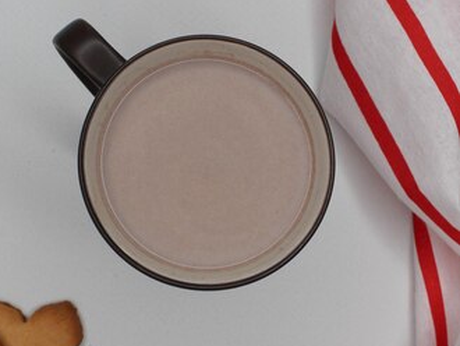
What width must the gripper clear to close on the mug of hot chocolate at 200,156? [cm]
9.7 centimetres
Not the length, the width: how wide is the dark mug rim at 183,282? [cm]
9.7 centimetres
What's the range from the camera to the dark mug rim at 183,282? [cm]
56.8 centimetres
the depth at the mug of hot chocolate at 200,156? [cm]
58.0 centimetres
